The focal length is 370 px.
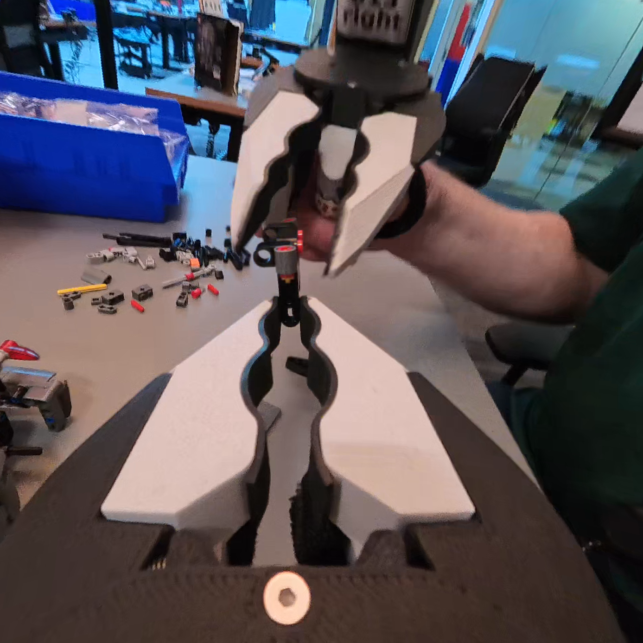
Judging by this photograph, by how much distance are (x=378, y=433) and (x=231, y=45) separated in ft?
6.470

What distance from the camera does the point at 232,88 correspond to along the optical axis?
168.0cm

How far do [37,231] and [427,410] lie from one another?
461 millimetres

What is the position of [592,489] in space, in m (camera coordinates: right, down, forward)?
(0.198, 0.125, 0.290)

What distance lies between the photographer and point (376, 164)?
0.163 meters

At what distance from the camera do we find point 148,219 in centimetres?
44.8

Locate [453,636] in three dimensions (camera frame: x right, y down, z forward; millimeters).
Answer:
(16, 39, 45)

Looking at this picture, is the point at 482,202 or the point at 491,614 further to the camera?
the point at 482,202

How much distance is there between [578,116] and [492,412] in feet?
14.343

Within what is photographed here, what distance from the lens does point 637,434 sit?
26.5cm

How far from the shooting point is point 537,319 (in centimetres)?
39.3

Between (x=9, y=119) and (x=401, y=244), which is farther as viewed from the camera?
(x=9, y=119)

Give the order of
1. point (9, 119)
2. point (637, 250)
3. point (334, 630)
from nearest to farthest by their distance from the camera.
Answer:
point (334, 630) < point (637, 250) < point (9, 119)

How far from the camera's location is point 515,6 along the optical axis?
3.517 metres

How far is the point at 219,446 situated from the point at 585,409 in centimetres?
32.4

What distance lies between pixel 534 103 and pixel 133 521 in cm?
450.9

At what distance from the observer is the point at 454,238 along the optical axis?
1.039ft

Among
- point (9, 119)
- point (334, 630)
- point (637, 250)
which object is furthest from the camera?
point (9, 119)

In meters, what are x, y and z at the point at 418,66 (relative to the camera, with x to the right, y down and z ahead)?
(0.051, -0.138, 0.217)

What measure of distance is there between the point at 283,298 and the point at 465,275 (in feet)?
0.807

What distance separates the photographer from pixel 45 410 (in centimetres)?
20.2

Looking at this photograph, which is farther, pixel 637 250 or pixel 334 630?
pixel 637 250

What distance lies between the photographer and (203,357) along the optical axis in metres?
0.097
